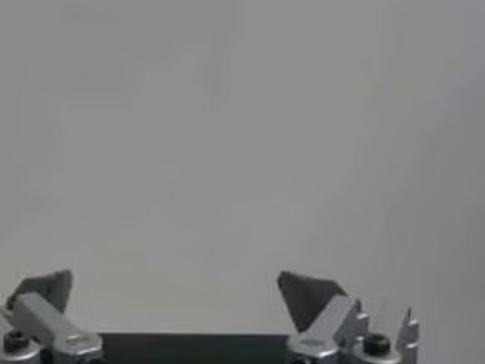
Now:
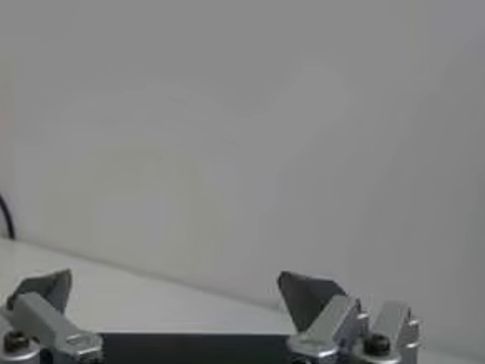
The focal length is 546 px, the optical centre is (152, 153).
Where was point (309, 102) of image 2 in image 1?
[263, 223]
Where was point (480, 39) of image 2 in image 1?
[399, 149]
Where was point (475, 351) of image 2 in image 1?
out of view
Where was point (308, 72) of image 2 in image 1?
[257, 197]
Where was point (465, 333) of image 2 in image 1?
out of view
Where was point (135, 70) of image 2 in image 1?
[99, 215]
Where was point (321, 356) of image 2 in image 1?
on the gripper
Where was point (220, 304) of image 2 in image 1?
out of view
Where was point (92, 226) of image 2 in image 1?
out of view
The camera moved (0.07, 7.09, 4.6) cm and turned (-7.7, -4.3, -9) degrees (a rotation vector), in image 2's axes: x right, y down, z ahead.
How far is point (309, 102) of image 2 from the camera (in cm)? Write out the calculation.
Same point in image 1: (263, 223)
Lens distortion: small
With the camera's turn undone = (263, 223) rotated by (7.7, 4.3, 9) degrees = (298, 170)
Disparity in y = 170 - 102 = 68 px
Pixels from centre = 170 - 153 = 17 px
Depth = (focal length * move down - pixels from centre * move ahead) / disparity = (546 * 7.09 - 17 * 4.6) / 68 = (3871.14 - 78.2) / 68 = 3792.94 / 68 = 55.8 cm
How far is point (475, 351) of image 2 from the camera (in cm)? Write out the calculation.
Same point in image 1: out of view, so can't triangulate
Depth by eye ~ 53.3 cm
